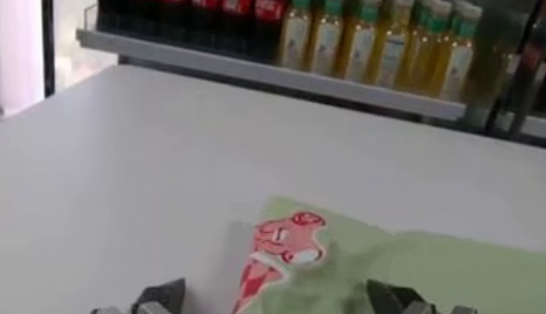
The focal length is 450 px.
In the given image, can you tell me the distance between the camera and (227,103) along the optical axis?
19.98 inches

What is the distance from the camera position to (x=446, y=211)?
0.372m

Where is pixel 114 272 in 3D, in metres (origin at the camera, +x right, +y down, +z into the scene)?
(-0.085, 0.061, 0.234)

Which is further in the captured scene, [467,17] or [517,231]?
[467,17]

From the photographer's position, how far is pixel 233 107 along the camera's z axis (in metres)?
0.503

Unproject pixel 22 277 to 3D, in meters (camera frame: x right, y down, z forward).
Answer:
(-0.126, 0.060, 0.217)

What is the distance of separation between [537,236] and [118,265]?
0.318 m

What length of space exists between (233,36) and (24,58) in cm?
116.6

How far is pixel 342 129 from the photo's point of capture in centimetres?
50.2

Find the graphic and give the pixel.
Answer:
(283, 247)

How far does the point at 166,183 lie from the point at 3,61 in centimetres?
180.6

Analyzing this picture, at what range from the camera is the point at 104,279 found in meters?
0.228

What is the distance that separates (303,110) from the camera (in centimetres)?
53.7

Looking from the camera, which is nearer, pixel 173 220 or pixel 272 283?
pixel 272 283

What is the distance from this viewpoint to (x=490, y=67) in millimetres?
966

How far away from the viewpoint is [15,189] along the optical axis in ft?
0.925

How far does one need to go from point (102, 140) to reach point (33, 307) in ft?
0.625

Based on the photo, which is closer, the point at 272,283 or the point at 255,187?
the point at 272,283
